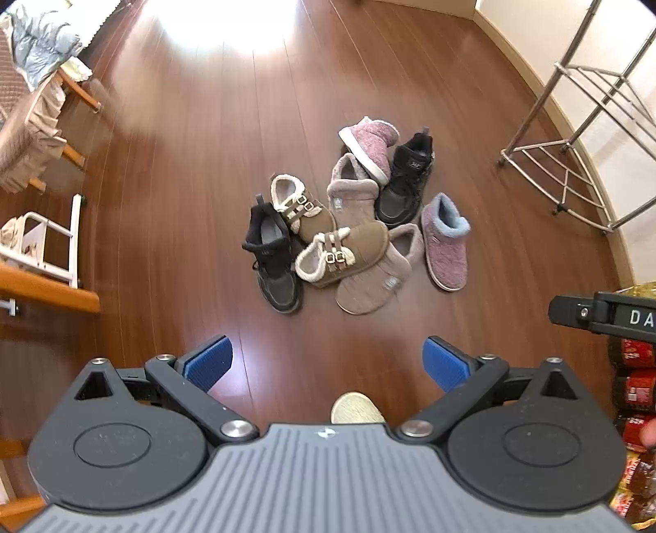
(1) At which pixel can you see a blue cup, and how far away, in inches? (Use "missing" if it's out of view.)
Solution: missing
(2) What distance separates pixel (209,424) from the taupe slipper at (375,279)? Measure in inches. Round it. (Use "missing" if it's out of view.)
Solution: approximately 27 inches
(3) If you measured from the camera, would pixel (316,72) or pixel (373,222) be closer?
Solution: pixel (373,222)
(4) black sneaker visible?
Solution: yes
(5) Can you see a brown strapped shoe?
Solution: yes
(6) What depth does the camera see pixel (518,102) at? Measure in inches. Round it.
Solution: approximately 34 inches
